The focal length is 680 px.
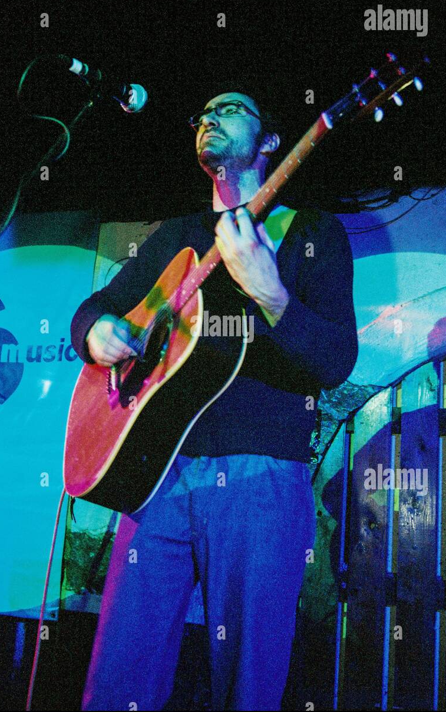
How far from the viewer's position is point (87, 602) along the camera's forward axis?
284cm

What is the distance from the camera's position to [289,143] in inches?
111

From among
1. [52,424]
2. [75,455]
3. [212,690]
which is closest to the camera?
[212,690]

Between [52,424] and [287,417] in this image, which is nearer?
[287,417]

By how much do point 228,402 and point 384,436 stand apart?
71 centimetres

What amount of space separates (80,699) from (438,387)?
1883 mm

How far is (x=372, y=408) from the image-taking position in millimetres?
2751

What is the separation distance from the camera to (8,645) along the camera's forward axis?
295cm

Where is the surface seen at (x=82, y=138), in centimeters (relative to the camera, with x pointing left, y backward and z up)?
(63, -307, 98)

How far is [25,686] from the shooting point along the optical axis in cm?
285

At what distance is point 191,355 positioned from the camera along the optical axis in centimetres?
217

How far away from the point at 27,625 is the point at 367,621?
1.44 metres

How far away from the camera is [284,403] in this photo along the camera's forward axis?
237 cm

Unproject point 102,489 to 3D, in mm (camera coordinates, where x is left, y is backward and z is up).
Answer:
(414, -2337, -456)

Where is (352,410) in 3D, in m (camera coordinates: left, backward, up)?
(-0.52, -2.76, -0.22)

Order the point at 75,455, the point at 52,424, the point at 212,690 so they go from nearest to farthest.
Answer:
the point at 212,690 < the point at 75,455 < the point at 52,424

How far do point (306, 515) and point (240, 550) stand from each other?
272mm

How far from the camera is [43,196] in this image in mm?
3300

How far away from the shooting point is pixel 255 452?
2.33 metres

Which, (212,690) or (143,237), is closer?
(212,690)

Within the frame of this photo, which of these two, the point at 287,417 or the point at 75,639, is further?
the point at 75,639

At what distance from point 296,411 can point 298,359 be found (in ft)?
0.80

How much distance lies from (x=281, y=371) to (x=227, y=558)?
66 cm
